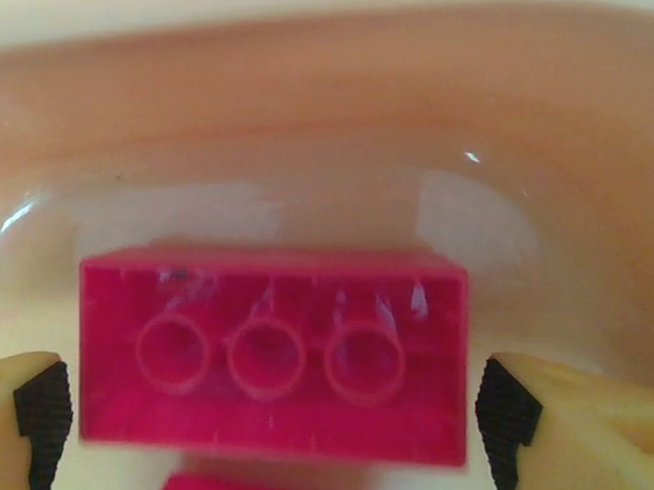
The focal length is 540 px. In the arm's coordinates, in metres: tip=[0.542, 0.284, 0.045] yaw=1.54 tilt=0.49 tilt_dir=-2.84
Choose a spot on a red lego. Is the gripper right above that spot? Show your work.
Red lego: at (277, 355)
Going straight down, the gripper lands at: (274, 377)
Error right in the image ≈ 0.001 m
Error up in the image ≈ 0.005 m
Image right, in the arm's axes = (cos(yaw), sin(yaw)) = (cos(1.54), sin(1.54)) = (0.031, 1.000)
Image up, in the arm's axes = (-sin(yaw), cos(yaw)) = (-1.000, 0.031)
Move = error right × image right + error up × image up = 0.001 × (0.031, 1.000) + 0.005 × (-1.000, 0.031) = (-0.005, 0.001) m
New position = tip + move = (0.542, 0.284) + (-0.005, 0.001) = (0.537, 0.285) m
Distance to move = √((-0.005)² + 0.001²) = 0.005 m
Lined up (within 0.02 m)? 0.005 < 0.02, so yes
